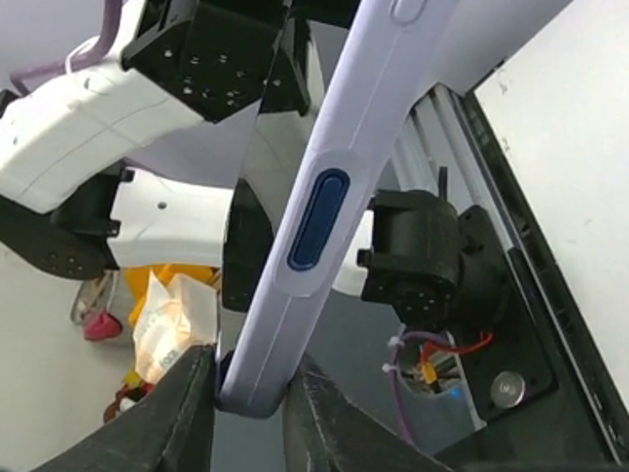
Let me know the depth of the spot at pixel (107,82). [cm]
33.6 centimetres
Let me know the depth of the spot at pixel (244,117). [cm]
76.2 centimetres
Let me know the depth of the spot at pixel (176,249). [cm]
46.3 centimetres
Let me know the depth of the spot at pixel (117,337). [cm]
283.8 centimetres
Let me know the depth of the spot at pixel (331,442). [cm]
8.7 centimetres
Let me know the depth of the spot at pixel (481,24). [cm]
71.3 centimetres
